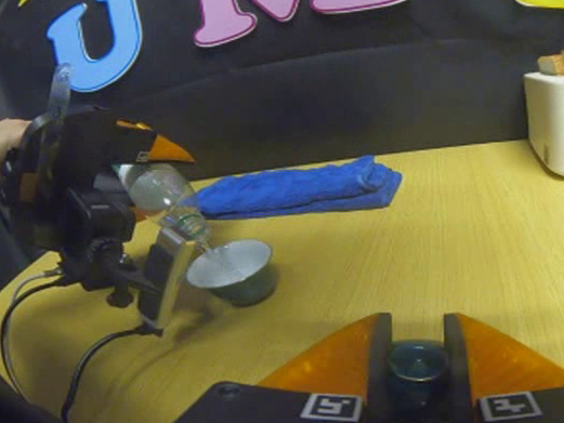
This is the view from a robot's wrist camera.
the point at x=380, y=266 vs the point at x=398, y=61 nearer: point at x=380, y=266
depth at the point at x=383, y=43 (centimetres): 46.2
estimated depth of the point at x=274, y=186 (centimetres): 54.7
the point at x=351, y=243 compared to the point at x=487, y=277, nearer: point at x=487, y=277
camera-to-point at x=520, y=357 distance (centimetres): 8.1
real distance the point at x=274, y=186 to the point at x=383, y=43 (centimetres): 30.6
